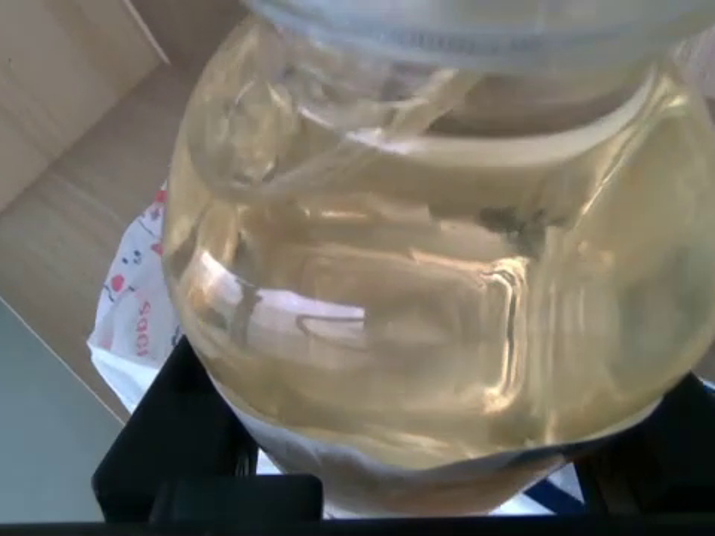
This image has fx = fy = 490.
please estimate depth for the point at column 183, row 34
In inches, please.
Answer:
23.1 in
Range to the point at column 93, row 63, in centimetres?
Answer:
53.8 cm
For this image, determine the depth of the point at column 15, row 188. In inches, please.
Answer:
21.1 in
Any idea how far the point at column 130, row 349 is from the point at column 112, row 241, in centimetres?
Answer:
23.5 cm
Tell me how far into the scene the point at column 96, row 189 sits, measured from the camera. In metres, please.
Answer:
0.548 m
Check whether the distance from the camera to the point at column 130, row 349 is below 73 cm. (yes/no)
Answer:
yes
